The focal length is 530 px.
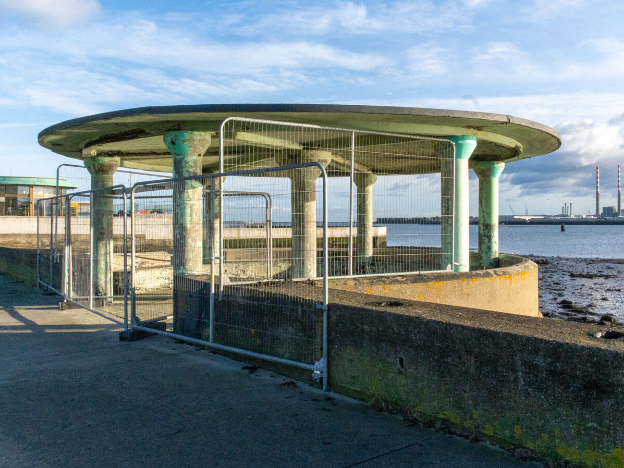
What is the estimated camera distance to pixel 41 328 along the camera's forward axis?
29.7 ft

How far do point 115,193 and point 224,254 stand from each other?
401cm

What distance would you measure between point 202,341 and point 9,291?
9.16 m

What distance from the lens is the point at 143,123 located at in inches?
376

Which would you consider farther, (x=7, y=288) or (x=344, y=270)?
(x=7, y=288)

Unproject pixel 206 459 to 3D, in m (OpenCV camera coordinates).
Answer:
(-0.78, 1.67, 3.93)

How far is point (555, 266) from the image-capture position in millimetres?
40470

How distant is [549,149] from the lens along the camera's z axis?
1302cm

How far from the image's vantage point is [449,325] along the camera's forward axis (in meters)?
4.14

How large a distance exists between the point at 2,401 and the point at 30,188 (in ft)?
148

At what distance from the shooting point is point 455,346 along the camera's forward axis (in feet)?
13.5

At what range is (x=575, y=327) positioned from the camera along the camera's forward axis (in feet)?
13.0

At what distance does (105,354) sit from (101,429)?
285 cm

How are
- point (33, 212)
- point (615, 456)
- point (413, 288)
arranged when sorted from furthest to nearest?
point (33, 212)
point (413, 288)
point (615, 456)

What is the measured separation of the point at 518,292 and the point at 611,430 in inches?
273

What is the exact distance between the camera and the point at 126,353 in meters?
7.28

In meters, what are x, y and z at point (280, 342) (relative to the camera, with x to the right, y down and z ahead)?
(-0.35, 1.24, 6.02)

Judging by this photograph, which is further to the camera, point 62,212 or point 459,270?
point 62,212

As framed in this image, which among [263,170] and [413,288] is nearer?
[263,170]

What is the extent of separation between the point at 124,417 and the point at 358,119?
6.48 m

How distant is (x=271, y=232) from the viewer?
9.74 metres

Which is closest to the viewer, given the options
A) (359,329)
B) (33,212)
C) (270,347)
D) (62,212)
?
(359,329)

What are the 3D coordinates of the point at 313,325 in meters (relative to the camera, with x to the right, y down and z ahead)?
(0.01, 0.97, 5.60)
